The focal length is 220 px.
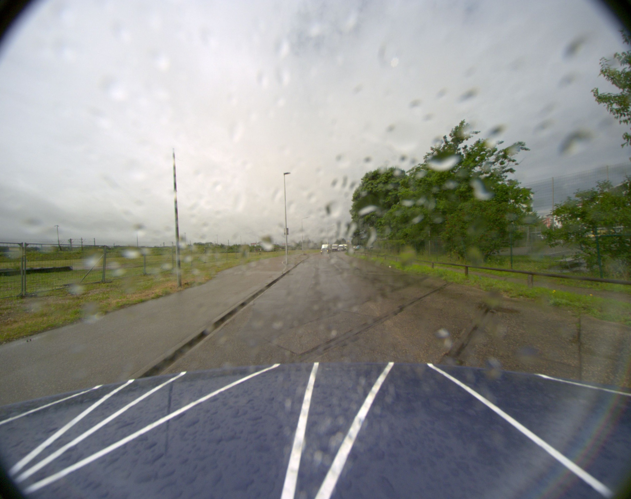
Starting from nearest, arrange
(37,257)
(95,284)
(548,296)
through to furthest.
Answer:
1. (548,296)
2. (37,257)
3. (95,284)

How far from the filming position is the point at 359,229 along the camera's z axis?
4058 cm

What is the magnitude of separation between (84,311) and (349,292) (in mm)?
7879

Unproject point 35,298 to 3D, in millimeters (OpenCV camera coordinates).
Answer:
(-10311, 1714, 8125)

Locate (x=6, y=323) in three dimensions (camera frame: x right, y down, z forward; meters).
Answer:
(-7.80, 1.80, 5.56)

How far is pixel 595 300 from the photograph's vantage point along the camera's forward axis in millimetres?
6066

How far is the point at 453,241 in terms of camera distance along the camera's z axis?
45.0 feet

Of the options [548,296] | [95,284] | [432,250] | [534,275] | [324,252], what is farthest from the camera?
[324,252]

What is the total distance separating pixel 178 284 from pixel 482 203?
1743 centimetres

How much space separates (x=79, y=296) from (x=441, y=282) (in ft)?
47.4

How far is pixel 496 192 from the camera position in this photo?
50.3ft

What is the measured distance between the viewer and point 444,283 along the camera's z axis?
8.83 meters

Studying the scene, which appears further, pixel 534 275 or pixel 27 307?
pixel 534 275

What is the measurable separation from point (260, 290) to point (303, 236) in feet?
139

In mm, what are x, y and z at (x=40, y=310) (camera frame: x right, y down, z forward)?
(-8119, 1720, 6515)

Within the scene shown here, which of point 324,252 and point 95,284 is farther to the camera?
point 324,252

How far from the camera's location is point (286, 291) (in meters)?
8.54

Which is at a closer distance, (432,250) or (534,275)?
(534,275)

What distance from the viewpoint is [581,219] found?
7.99 metres

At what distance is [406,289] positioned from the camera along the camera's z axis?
326 inches

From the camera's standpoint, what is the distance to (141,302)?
6951 millimetres

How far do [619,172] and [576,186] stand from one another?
1905 millimetres

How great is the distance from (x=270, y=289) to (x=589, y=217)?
38.9 ft
